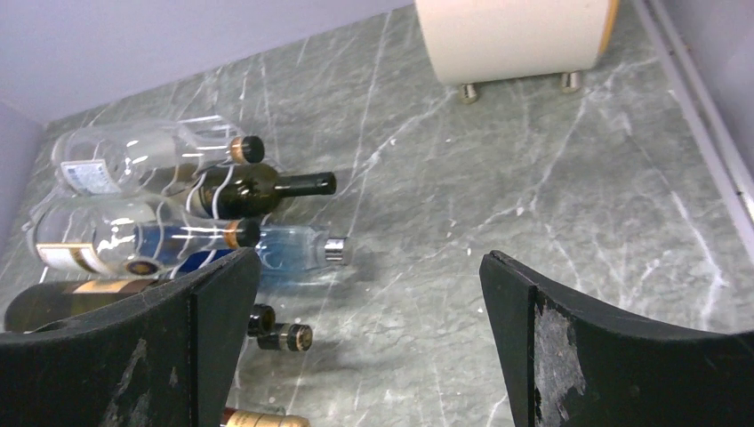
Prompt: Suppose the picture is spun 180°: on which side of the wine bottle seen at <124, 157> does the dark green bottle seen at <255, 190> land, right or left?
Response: left

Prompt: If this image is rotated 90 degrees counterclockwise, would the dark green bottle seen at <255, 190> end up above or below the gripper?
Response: below

